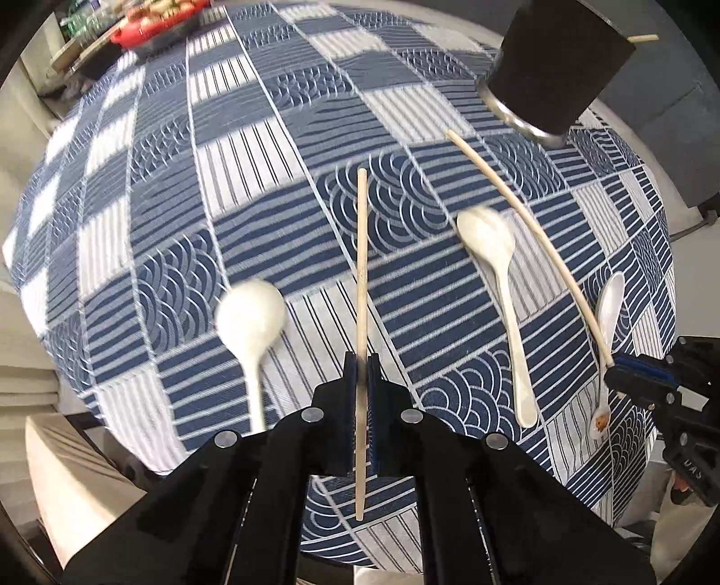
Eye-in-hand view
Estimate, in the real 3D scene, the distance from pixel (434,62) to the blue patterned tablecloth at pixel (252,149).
That's roughly 24.4 cm.
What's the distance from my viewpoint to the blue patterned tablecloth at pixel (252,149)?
The depth is 19.0 cm.
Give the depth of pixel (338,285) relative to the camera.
Looks like 17.5 cm.
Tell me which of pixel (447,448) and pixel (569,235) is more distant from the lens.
Pixel (569,235) is more distant.
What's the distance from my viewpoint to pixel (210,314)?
16.6 cm from the camera.
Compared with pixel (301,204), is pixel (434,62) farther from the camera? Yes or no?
Yes.
